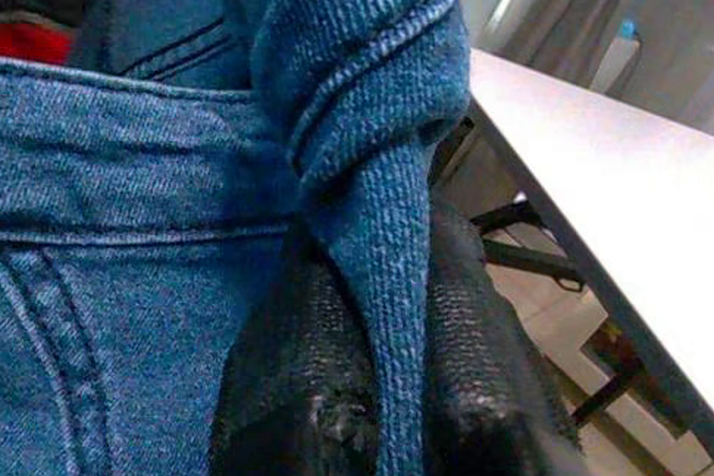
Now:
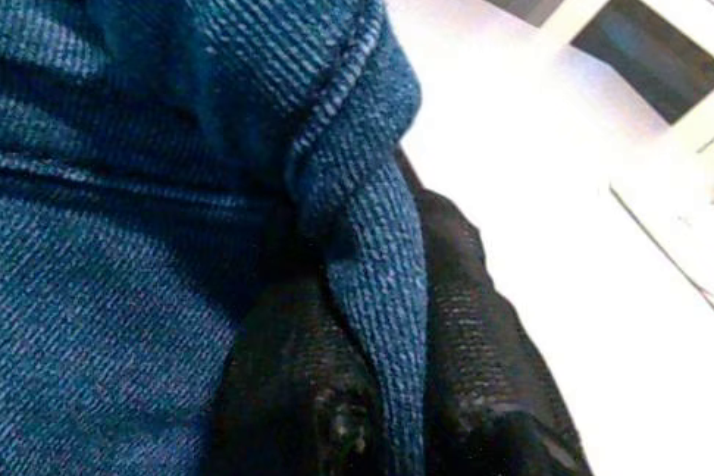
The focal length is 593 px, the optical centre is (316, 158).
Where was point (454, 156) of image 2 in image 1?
[655, 273]
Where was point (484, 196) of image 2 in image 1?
[693, 313]
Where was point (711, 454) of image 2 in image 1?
out of view
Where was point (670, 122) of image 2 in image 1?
out of view
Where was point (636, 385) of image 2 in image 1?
out of view
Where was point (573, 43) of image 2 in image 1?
out of view
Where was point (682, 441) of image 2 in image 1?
out of view
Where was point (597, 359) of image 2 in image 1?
out of view
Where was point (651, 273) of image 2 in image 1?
out of view
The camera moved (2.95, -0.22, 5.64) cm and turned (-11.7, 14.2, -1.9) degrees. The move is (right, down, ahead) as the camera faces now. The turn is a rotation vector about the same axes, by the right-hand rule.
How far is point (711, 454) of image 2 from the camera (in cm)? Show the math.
Same point in image 1: out of view, so can't triangulate
Estimated depth ≈ 29.2 cm
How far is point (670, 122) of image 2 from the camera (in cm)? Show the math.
Same point in image 1: out of view, so can't triangulate
Estimated depth ≈ 105.3 cm
